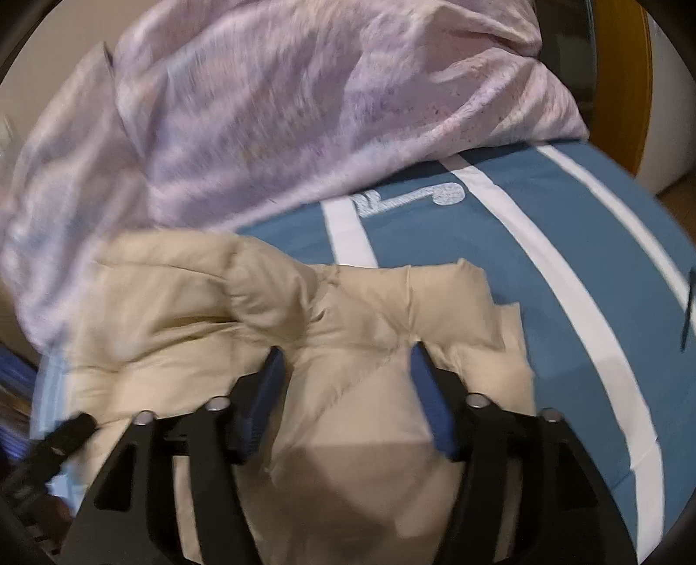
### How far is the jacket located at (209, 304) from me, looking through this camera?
around 11.5 centimeters

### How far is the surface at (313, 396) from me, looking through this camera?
around 10.8 centimeters

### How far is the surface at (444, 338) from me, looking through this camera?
around 11.4 centimeters

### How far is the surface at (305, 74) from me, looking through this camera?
around 17.8 centimeters

